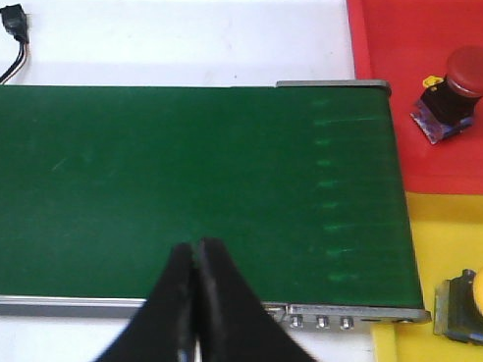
Q1. From the jaws, how far left or right is the red tray seen at (425, 1)? Round it.
A1. Should be 8 inches to the right.

Q2. From fingertips to the yellow tray seen at (462, 232), what's the distance? Round it.
A2. About 12 inches.

Q3. if the hand moves 9 inches straight ahead, does it still fall short of the red tray seen at (425, 1)
A3. Yes.

Q4. How far does the TCP still need to travel forward to reach the level of the red button? Round it.
A4. 9 inches more.

Q5. How far do I shift left or right to line up with the red button? Round it.
A5. 7 inches to the right, more or less.

Q6. camera image wise should i go up or down to be aiming at the red tray seen at (425, 1)
A6. Move up in the image.

